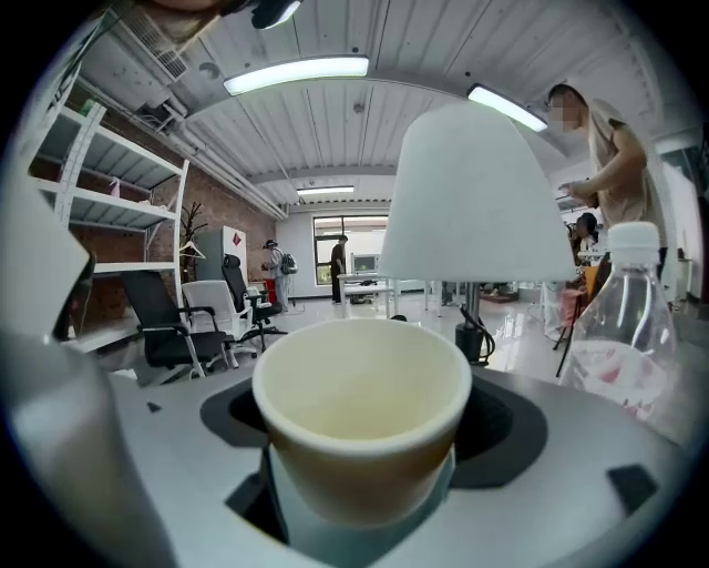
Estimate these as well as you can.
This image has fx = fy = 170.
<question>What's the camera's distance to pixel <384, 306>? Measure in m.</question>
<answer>3.656 m</answer>
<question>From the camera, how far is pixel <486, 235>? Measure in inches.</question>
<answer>3.6 in</answer>
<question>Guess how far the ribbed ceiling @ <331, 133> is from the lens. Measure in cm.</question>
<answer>201.1 cm</answer>
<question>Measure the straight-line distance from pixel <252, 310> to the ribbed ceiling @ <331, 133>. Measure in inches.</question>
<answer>105.3 in</answer>
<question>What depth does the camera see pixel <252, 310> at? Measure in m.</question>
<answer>1.607 m</answer>
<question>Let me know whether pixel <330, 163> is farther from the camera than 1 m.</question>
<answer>yes</answer>
